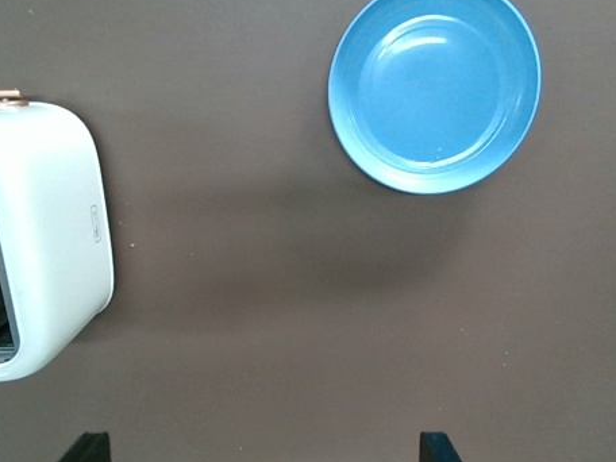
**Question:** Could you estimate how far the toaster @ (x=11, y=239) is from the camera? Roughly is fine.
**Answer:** Close to 40 centimeters.

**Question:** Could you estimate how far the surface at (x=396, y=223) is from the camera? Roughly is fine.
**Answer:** Close to 56 centimeters.

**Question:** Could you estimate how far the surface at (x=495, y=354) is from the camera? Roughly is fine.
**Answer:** Close to 60 centimeters.

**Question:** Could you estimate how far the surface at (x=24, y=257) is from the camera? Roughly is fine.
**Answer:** Close to 41 centimeters.

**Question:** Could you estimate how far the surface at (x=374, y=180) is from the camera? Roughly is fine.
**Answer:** Close to 52 centimeters.

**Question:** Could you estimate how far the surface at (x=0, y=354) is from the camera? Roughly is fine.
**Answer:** Close to 43 centimeters.

